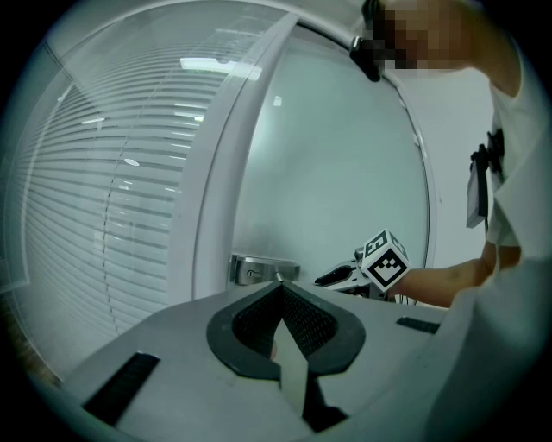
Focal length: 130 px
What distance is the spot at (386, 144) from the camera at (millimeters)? 374
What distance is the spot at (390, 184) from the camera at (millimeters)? 358
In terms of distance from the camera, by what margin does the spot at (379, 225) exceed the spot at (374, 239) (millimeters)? 125
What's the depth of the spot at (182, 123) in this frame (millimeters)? 163
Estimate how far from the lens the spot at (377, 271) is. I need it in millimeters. 179
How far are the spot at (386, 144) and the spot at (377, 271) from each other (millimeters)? 499
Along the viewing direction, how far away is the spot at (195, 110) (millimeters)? 167
